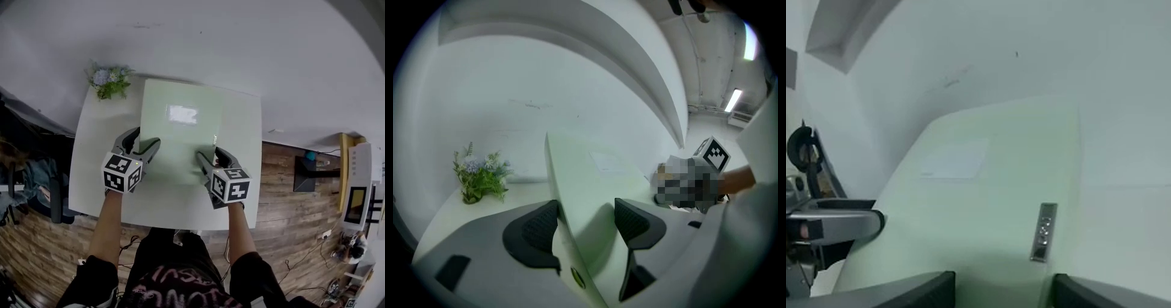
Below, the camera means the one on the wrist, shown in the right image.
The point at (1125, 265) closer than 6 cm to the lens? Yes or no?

No

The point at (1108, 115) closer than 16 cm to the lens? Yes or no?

No

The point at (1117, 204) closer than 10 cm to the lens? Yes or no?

No

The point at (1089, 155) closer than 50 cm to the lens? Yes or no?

Yes

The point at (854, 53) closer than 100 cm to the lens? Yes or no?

Yes

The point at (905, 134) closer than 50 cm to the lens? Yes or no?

No

